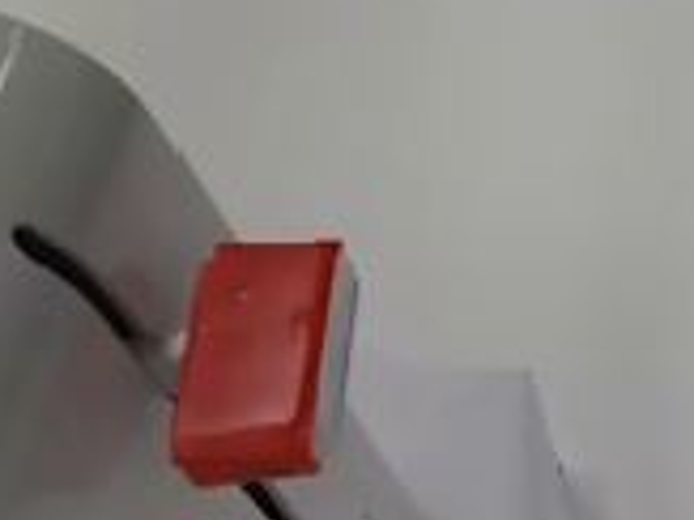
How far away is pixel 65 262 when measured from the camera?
0.17 meters

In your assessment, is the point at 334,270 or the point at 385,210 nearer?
the point at 334,270

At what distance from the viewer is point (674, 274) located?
0.40 m

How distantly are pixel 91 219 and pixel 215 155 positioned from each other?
12.25 inches

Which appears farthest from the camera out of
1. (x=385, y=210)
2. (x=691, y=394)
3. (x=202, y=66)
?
(x=202, y=66)

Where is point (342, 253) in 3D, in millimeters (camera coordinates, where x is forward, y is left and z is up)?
(184, 1, 1)

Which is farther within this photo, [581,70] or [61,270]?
[581,70]

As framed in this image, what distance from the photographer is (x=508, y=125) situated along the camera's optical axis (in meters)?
0.45

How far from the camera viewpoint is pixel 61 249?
0.17m

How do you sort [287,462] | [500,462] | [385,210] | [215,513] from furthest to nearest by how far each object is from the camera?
[385,210] > [500,462] > [215,513] > [287,462]

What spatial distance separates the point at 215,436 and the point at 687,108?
0.31 m

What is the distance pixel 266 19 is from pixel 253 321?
36.2cm

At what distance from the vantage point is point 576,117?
445 mm

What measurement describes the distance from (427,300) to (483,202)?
42 mm

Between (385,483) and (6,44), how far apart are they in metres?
0.14

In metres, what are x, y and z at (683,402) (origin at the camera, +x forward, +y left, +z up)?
(0.368, -0.097, -0.041)

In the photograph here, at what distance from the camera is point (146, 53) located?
53.0cm

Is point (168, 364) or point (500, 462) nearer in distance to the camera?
point (168, 364)

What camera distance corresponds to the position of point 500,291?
1.345 feet

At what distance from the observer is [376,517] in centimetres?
27.0

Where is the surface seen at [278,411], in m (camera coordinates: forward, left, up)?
(0.168, 0.009, -0.019)

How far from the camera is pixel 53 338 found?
6.44 inches

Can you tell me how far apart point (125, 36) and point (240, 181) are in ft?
0.35
